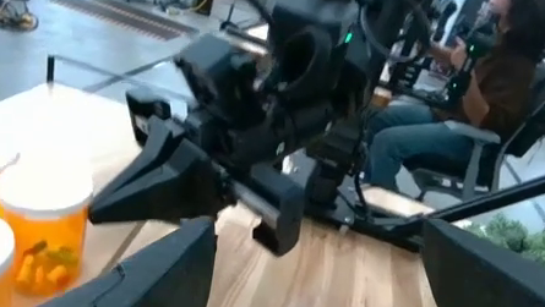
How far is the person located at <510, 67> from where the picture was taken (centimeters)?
154.2 centimeters
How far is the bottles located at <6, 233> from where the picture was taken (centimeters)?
18.2 centimeters
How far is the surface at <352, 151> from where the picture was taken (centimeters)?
59.2 centimeters
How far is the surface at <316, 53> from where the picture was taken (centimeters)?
27.4 centimeters
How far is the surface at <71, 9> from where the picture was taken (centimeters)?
438.8 centimeters
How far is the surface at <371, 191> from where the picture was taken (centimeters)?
77.1 centimeters
